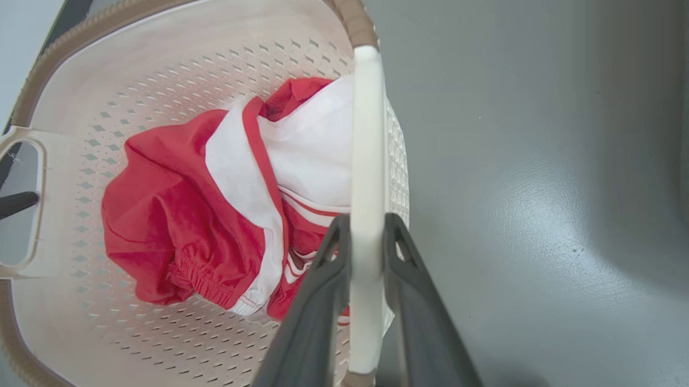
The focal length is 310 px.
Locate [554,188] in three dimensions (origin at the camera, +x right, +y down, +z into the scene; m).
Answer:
(0.144, -0.003, 0.201)

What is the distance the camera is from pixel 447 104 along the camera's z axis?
0.236m

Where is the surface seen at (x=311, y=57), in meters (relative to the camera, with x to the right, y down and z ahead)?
(-0.021, -0.088, 0.199)

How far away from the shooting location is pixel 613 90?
0.192m

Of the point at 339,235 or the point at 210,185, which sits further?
the point at 210,185

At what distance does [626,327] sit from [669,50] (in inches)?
7.14

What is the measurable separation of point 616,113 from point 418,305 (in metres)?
0.220

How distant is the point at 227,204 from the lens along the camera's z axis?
0.230 m

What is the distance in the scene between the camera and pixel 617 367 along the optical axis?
6.93 inches

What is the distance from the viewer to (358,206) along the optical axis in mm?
95

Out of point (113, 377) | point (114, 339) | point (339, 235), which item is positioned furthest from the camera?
point (114, 339)

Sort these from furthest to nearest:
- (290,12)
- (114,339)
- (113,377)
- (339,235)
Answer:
1. (114,339)
2. (113,377)
3. (290,12)
4. (339,235)

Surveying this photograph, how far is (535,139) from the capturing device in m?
0.209

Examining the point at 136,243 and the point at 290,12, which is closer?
the point at 290,12

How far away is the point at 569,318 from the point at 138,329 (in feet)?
1.045

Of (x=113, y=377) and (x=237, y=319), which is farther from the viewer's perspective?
(x=237, y=319)

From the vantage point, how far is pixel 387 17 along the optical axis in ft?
0.874

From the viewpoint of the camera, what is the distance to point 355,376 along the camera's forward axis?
10.2cm

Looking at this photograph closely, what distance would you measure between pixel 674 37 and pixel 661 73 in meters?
0.026

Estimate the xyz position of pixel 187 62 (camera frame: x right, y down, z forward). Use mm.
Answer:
(-113, -95, 224)

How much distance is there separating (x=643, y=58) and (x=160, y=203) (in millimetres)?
349

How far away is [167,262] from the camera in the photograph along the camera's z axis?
26.1 centimetres

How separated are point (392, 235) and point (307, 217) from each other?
0.141 meters
